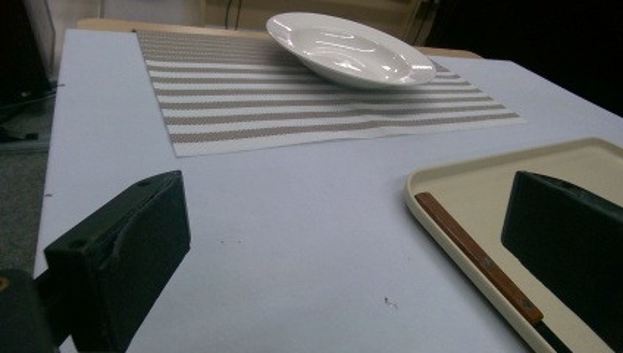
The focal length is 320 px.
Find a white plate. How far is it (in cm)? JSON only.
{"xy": [353, 55], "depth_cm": 43.7}
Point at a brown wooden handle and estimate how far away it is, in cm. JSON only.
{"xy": [444, 219], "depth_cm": 20.7}
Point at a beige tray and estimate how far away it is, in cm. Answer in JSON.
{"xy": [470, 184], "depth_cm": 27.1}
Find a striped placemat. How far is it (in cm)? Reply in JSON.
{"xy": [246, 100], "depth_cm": 29.4}
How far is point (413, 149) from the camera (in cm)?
30.2
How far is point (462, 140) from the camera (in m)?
0.342
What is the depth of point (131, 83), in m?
0.271
